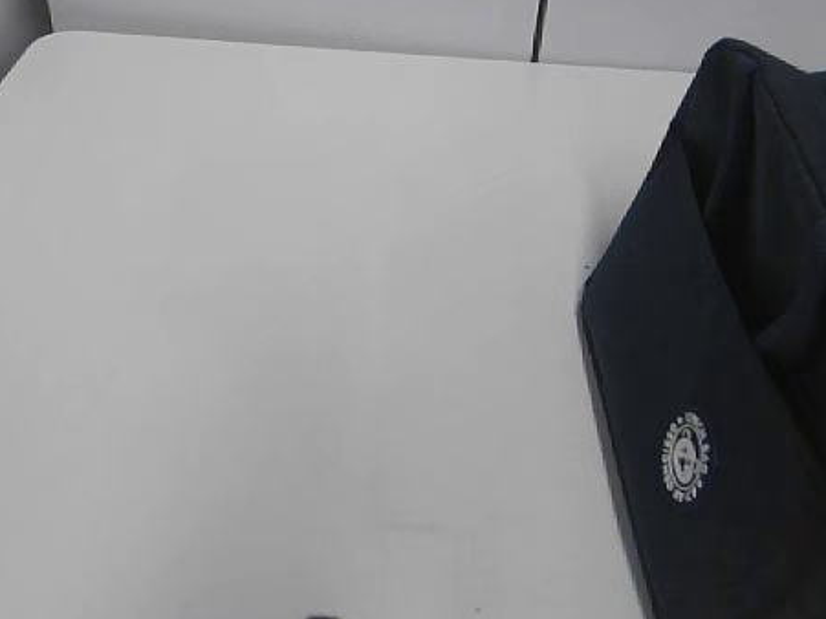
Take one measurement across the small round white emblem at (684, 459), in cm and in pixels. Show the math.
Actual size ≈ 3.3 cm
Endpoints: (684, 412), (684, 502)
Size in the image = 502 − 412 = 90 px
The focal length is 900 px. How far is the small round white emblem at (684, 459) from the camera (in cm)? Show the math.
Depth = focal length × actual size / size in the image = 900 × 3.3 / 90 = 33.0 cm
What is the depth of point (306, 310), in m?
0.446
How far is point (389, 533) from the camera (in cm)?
36.9
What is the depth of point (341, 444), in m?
0.395
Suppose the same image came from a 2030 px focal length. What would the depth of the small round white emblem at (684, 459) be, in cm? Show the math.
Depth = focal length × actual size / size in the image = 2030 × 3.3 / 90 = 74.4 cm
